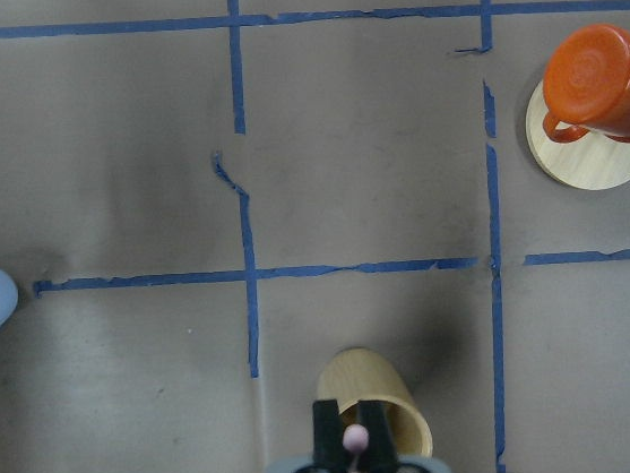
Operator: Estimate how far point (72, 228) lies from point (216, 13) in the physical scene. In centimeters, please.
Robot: 24.3 centimeters
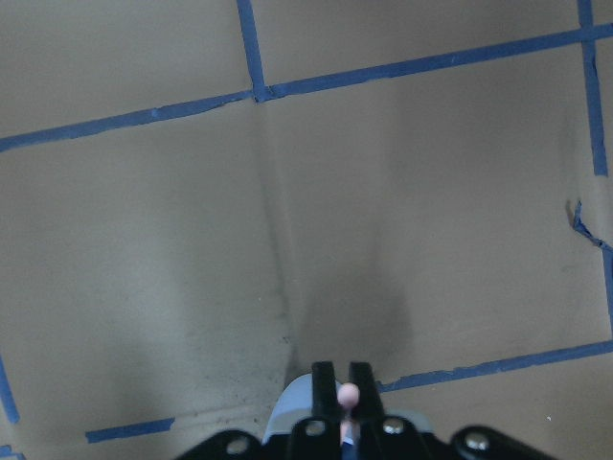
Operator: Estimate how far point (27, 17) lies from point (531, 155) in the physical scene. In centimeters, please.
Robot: 38.3 centimeters
